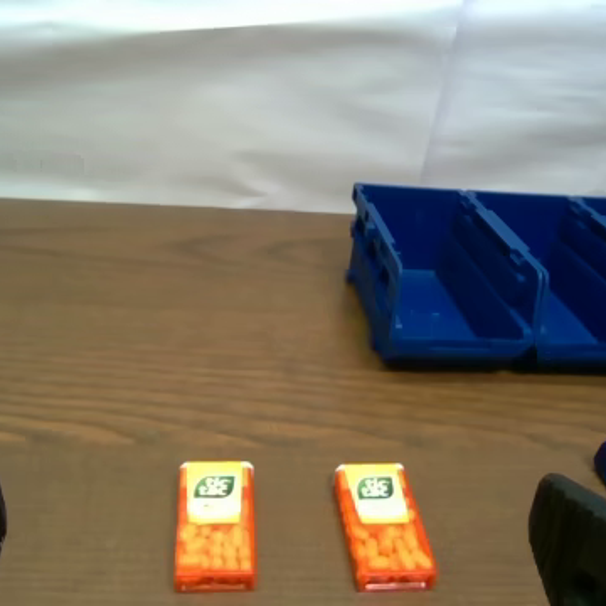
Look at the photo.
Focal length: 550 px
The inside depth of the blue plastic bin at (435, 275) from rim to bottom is 0.08 m.
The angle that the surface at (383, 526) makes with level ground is 3 degrees.
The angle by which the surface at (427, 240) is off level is 88 degrees.
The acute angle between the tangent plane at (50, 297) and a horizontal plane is 0 degrees.
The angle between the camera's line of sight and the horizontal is 32 degrees.
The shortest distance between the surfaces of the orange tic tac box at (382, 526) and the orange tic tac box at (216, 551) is 0.04 m.
